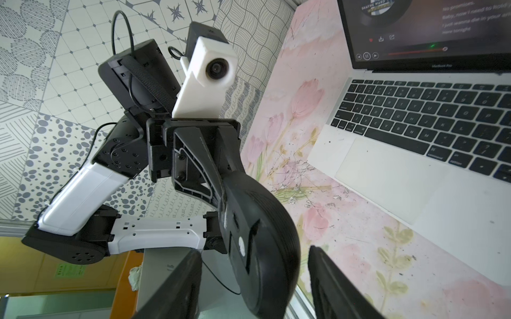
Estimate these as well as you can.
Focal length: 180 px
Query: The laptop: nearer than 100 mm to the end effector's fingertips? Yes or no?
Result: No.
